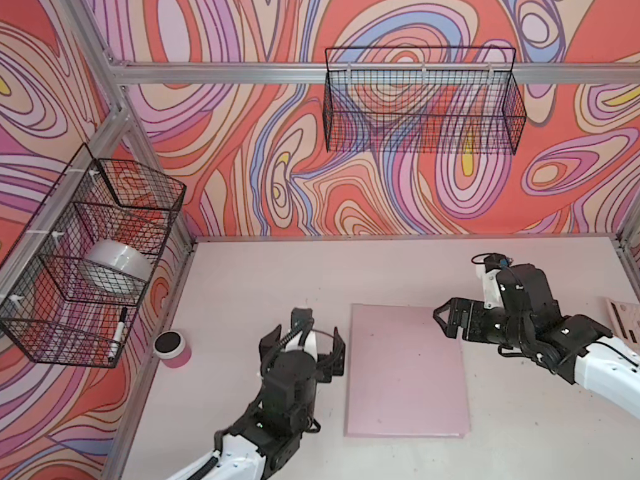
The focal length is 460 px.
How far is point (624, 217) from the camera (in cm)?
124.4
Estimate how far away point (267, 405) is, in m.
0.637
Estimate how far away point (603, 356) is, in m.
0.541
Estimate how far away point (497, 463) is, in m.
0.864
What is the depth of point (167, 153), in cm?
107.0
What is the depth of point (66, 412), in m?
0.804
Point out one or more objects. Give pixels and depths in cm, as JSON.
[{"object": "pink tape roll", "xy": [169, 345], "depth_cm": 95.6}, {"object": "white tape roll", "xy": [109, 253], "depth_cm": 76.5}]
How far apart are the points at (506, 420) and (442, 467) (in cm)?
16.3
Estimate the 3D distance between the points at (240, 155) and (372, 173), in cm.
31.6
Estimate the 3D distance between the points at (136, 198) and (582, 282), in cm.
106.5
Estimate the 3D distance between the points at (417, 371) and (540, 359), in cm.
39.9
